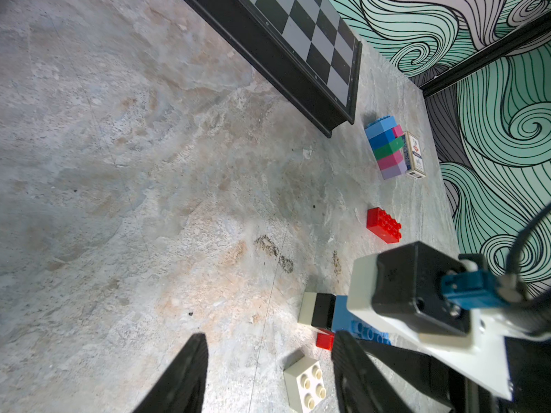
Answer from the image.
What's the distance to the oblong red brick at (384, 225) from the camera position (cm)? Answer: 36.5
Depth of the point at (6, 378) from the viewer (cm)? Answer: 11.8
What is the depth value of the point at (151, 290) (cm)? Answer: 16.8
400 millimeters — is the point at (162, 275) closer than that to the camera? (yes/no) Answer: Yes
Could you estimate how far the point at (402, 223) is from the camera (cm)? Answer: 45.1
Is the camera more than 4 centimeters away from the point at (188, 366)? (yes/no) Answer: Yes
